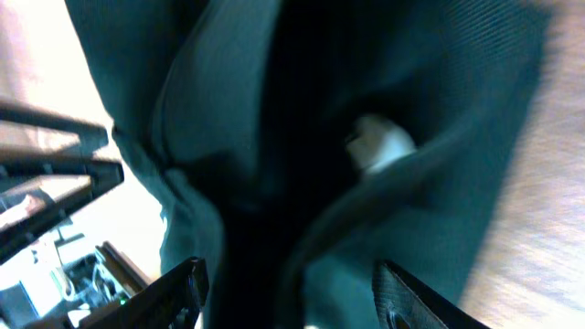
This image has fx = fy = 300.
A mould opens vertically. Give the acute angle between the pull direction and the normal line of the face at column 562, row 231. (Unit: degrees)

0°.

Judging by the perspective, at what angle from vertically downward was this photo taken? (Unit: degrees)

43°.

